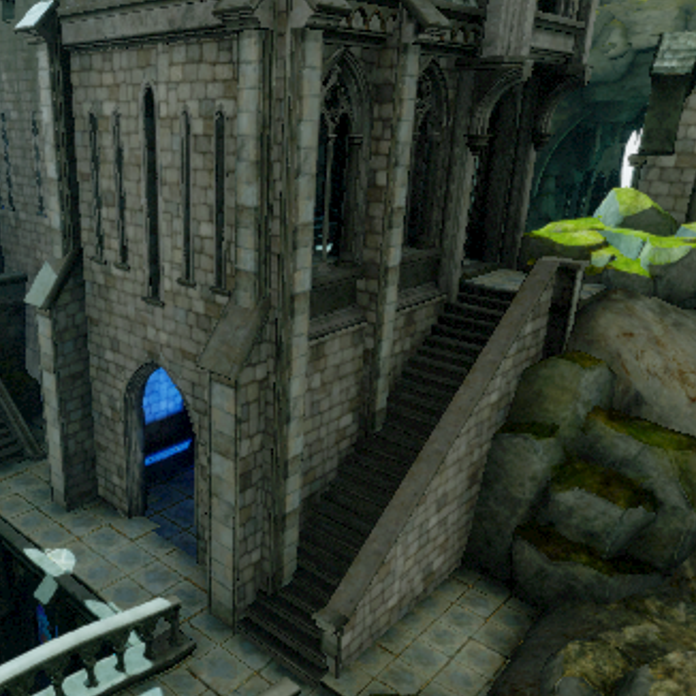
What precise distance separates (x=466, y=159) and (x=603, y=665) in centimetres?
1133

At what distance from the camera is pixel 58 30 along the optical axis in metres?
14.7

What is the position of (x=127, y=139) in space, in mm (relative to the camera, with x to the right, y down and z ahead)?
(-4970, -4653, 14669)

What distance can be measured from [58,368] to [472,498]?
35.6ft

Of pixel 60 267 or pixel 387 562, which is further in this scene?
pixel 60 267

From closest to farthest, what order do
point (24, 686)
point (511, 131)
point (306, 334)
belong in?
point (24, 686)
point (306, 334)
point (511, 131)

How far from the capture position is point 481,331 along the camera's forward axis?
59.2 feet

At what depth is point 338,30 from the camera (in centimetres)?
1267

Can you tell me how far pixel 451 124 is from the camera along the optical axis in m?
17.4

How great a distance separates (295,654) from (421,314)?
8.63 metres

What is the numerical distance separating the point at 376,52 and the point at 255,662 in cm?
1269

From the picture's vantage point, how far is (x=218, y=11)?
11214 mm

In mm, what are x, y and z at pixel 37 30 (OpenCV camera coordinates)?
(-6943, -7092, 14332)

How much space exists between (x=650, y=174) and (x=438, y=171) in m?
9.49

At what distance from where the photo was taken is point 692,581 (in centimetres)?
1620

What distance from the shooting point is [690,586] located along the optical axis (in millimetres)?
16145

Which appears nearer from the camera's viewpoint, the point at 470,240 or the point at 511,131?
the point at 511,131

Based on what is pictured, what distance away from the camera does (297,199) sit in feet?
40.0

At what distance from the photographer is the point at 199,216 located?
13858mm

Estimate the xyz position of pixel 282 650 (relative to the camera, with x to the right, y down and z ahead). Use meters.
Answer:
(-1.41, 6.23, 13.96)

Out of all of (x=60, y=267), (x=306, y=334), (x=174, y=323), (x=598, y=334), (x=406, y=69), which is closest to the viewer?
(x=306, y=334)

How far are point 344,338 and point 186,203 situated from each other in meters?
4.50

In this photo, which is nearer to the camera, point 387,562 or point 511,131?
point 387,562
